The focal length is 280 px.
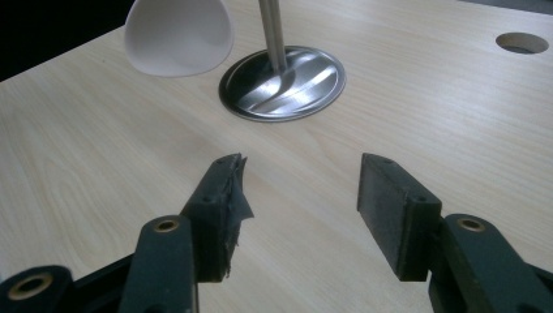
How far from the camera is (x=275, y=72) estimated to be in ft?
1.080

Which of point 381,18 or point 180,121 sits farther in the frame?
point 381,18

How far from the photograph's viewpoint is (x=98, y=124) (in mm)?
321

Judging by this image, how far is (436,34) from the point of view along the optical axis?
355mm

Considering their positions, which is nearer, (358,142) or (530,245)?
(530,245)

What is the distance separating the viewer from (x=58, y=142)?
12.12 inches

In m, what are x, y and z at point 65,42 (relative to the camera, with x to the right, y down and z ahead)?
(-0.417, -0.226, 0.558)

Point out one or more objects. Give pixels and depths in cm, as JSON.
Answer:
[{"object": "white spoon bowl", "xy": [180, 35], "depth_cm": 21.2}, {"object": "pale wooden table", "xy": [97, 163], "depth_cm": 28.0}, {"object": "metal pole", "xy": [273, 33], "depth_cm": 28.5}]

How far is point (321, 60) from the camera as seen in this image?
33.6cm

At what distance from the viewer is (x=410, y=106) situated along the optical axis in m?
0.278

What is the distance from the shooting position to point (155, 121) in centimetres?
31.1

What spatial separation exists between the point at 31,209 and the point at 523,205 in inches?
15.68

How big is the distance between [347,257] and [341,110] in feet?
0.492

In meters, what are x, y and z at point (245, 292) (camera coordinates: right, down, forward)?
(-0.020, 0.089, 0.184)

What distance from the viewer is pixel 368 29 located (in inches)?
15.08

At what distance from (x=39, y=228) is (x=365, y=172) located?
0.276 meters

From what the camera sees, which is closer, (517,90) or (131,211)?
(131,211)

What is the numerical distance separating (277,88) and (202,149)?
4.17 inches
